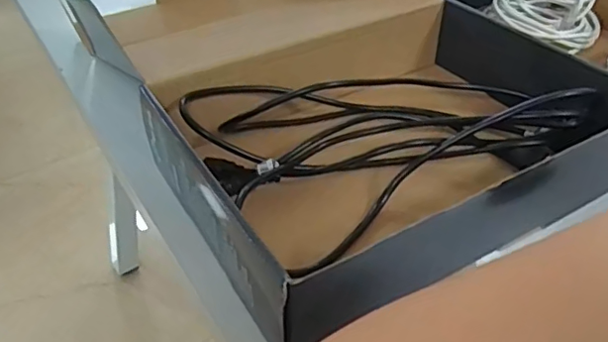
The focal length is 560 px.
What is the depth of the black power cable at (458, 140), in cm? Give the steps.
Edges: (179, 114), (597, 93)
Real span ≈ 36.5 cm
Span in pixels = sqrt((597 - 179)^2 + (114 - 93)^2) = 419 px
Depth = focal length * real span / span in pixels = 560 * 36.5 / 419 = 48.8 cm
